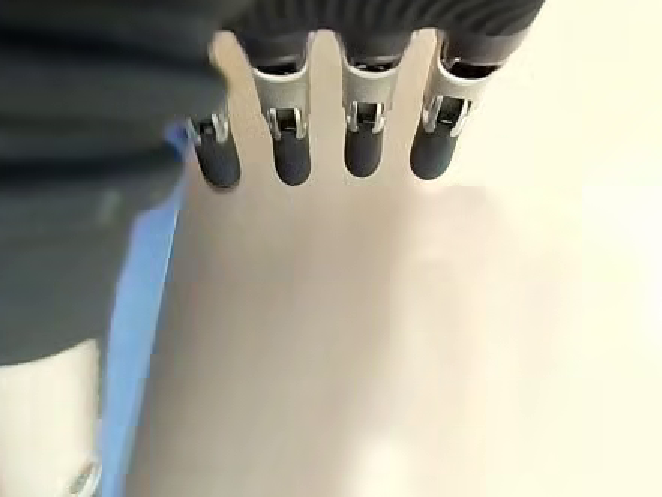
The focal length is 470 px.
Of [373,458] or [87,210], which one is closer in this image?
[87,210]

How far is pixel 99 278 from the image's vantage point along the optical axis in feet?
0.214

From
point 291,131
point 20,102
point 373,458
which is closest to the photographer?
point 20,102

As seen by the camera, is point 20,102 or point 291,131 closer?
point 20,102

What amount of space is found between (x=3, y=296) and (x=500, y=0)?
0.277 feet

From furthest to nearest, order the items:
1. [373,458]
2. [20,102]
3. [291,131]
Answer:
[373,458]
[291,131]
[20,102]

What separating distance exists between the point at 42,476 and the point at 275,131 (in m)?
0.135

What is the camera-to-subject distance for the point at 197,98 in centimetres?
6.4

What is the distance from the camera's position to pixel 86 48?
50 millimetres

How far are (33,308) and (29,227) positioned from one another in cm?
1.4

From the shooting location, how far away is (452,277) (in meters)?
0.210

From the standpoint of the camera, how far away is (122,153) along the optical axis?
0.058 m

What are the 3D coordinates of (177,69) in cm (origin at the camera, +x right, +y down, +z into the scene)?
(-1.9, -2.2, 6.0)

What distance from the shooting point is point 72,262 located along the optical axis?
59 mm

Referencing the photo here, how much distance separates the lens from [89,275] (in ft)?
0.207

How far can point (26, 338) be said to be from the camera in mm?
62

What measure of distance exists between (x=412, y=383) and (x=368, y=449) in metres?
0.035

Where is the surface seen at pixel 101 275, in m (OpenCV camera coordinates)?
(-0.033, 0.004, 0.065)

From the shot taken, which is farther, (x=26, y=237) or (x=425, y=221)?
(x=425, y=221)

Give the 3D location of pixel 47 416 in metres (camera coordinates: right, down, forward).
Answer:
(-0.047, 0.028, 0.072)

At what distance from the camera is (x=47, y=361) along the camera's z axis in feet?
0.217
